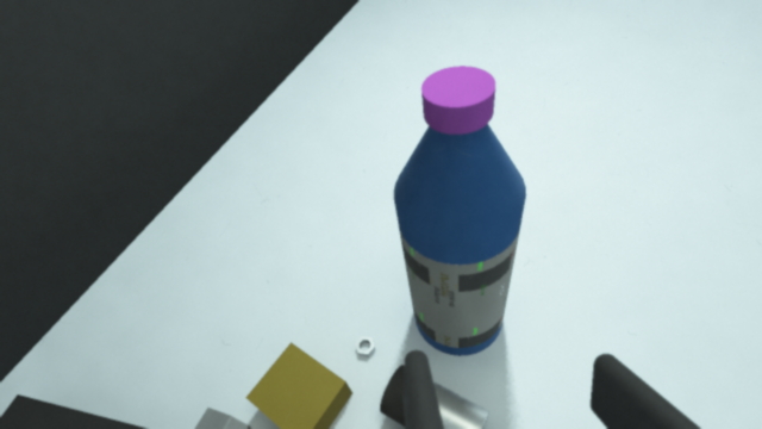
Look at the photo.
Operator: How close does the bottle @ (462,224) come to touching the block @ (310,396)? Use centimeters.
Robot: 6 cm.
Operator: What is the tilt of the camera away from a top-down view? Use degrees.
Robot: 42 deg.
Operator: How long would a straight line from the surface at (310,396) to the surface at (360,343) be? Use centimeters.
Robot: 5 cm.
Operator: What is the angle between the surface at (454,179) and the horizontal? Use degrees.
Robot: 62 deg.
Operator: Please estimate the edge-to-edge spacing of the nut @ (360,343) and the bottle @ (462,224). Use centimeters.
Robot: 4 cm.
